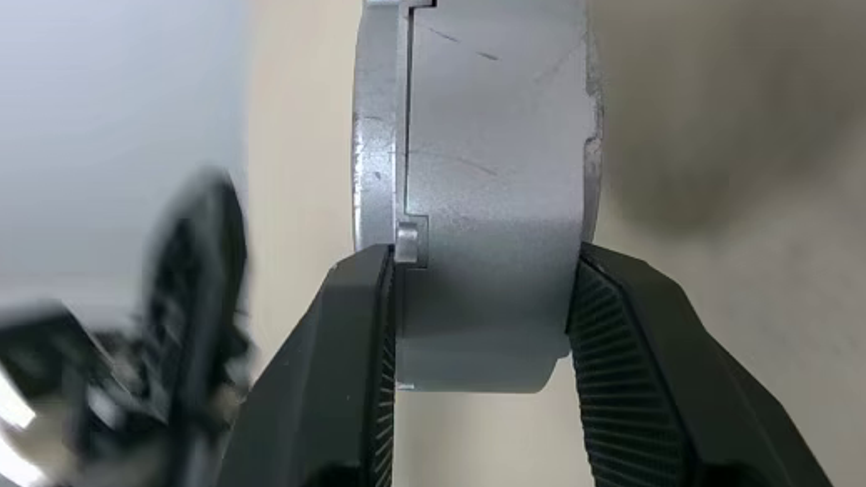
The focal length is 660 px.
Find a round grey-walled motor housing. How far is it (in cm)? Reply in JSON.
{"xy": [478, 84], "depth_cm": 9.1}
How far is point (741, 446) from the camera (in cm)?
6.1
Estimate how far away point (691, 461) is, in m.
0.060
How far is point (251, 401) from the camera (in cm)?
6.6
